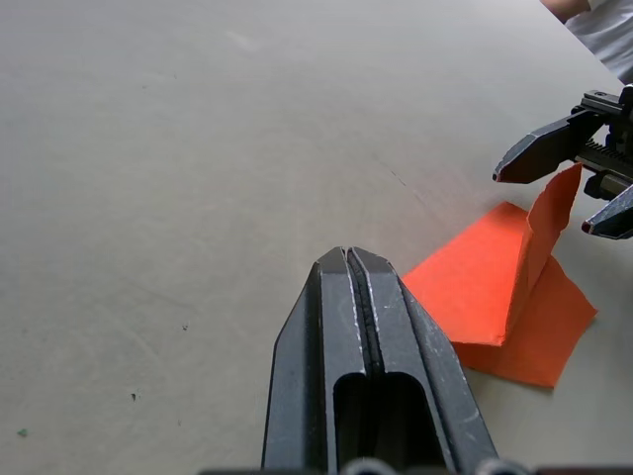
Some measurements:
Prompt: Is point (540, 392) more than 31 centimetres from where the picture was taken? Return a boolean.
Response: false

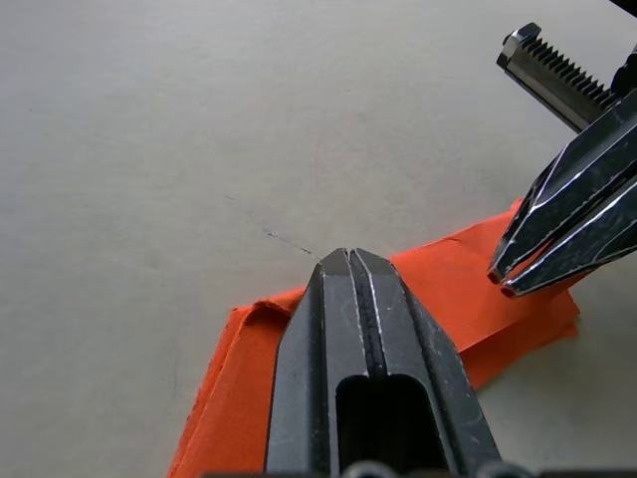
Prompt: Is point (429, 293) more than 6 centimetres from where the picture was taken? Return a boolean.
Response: true

